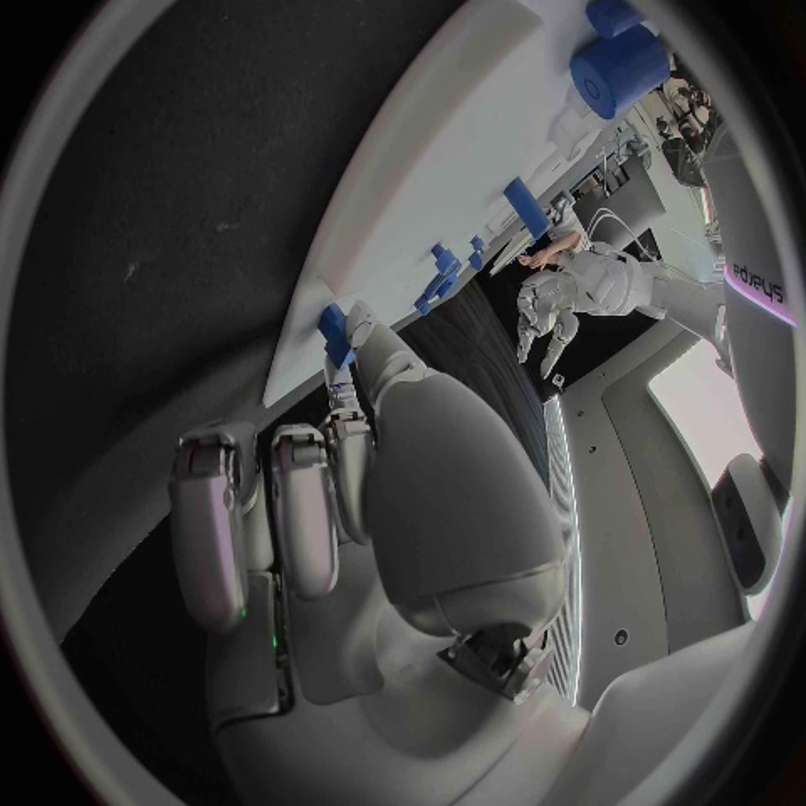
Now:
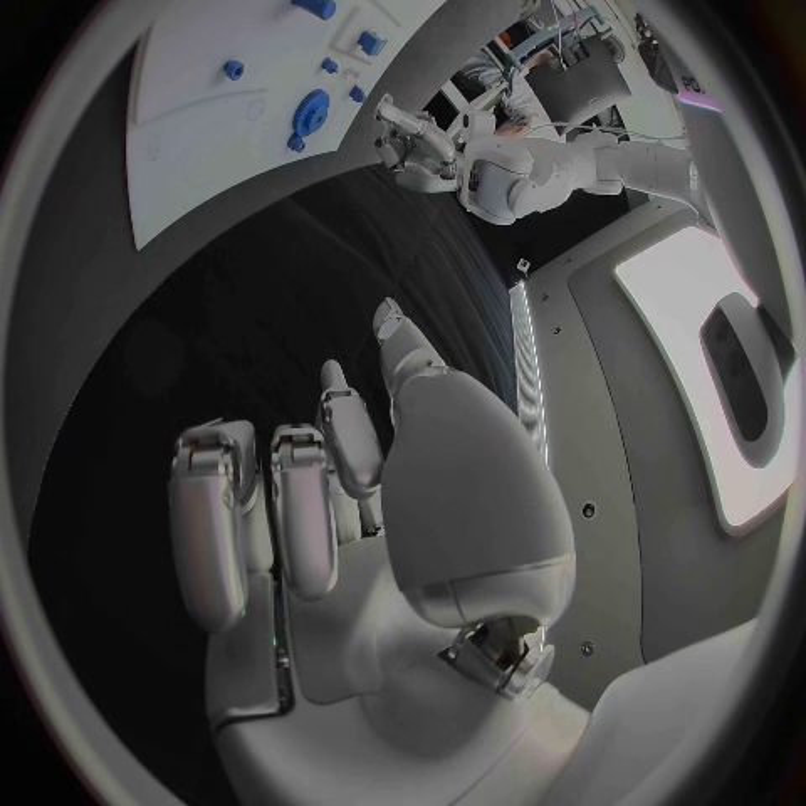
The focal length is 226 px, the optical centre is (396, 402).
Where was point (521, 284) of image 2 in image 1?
[555, 398]
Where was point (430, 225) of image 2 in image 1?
[477, 345]
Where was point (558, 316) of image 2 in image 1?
[592, 432]
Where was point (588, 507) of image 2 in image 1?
[620, 634]
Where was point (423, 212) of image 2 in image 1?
[471, 332]
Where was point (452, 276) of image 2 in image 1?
[495, 397]
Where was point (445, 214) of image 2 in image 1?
[490, 332]
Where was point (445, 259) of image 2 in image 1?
[490, 380]
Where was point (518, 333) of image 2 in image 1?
[552, 450]
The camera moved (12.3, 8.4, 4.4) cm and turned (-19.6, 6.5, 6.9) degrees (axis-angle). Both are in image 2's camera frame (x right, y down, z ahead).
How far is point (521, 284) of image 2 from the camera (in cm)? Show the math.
In image 1: (555, 398)
Lens distortion: too large to triangulate
Depth by eye ≈ 296.2 cm
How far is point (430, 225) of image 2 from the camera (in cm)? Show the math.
In image 1: (477, 345)
Lens distortion: too large to triangulate
Depth by eye ≈ 157.8 cm
